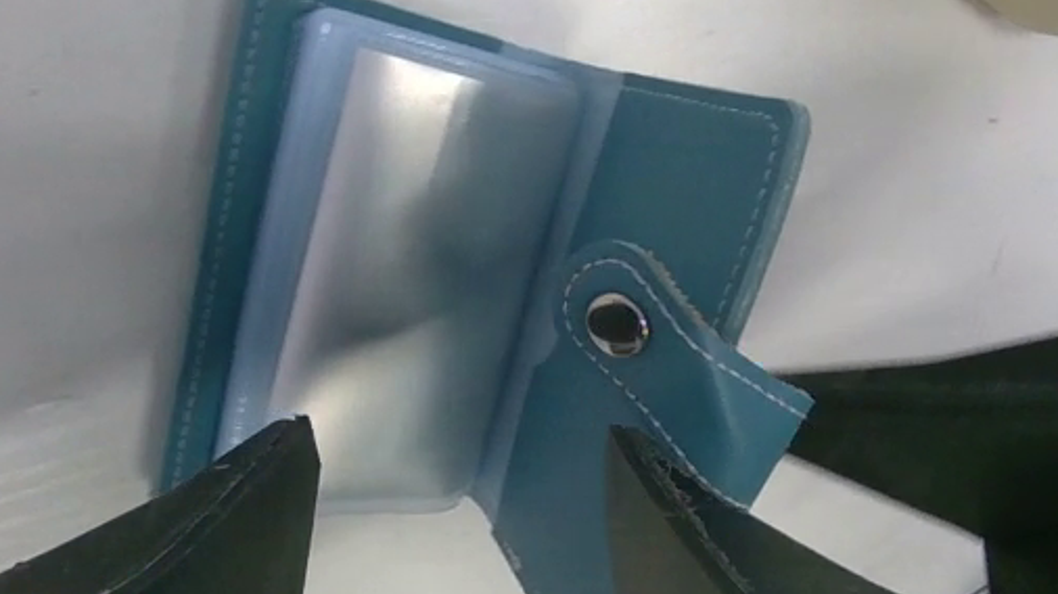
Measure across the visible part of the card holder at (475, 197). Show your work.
Real span ≈ 11.1 cm
Opposite edges: (200, 274), (798, 425)
Span in the image = √((798 − 200)² + (425 − 274)²) = 617 px
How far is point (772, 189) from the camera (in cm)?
15.3
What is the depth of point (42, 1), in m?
0.14
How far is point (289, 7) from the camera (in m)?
0.16
